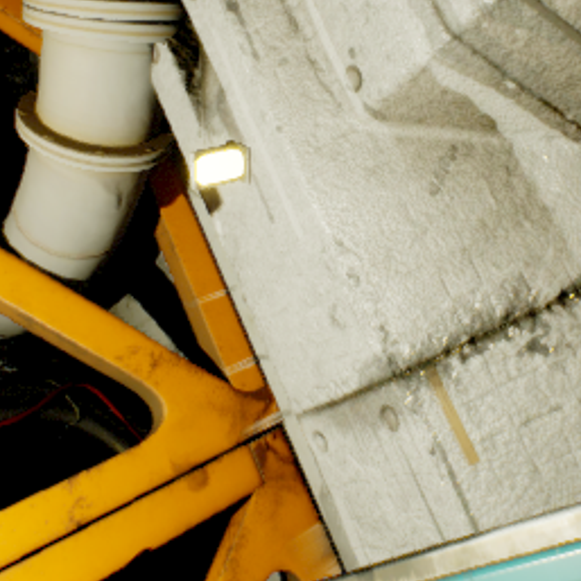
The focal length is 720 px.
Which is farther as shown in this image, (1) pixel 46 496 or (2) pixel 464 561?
(1) pixel 46 496

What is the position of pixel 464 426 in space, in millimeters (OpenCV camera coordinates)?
(497, 365, 2096)

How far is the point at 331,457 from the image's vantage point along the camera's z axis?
256 cm

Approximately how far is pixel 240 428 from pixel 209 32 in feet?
6.09

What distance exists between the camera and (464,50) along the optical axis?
179 centimetres

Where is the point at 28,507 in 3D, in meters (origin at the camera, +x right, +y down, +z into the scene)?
(-0.98, 0.79, 3.02)

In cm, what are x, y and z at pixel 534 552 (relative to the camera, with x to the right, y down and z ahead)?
(56, 58, 172)

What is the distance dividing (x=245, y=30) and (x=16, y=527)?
2.03 m

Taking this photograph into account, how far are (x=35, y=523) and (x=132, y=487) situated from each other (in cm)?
38

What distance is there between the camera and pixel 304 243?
232 centimetres

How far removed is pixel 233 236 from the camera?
104 inches

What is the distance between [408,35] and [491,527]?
1313 millimetres

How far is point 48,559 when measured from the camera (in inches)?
118

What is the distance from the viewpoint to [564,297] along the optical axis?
6.49 ft

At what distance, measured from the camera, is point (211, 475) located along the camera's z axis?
3376 millimetres

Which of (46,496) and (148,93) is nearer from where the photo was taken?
(148,93)

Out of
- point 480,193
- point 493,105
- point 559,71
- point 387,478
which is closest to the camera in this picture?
point 559,71

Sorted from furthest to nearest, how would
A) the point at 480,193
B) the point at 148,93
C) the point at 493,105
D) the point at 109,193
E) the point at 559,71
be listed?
the point at 109,193 > the point at 148,93 > the point at 480,193 > the point at 493,105 > the point at 559,71

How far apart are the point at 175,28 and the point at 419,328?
1.50 metres

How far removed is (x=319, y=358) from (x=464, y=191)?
0.75 m

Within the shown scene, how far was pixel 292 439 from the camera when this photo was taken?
3607 mm

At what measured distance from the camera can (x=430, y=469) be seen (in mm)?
2153

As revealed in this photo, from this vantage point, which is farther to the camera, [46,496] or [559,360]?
[46,496]
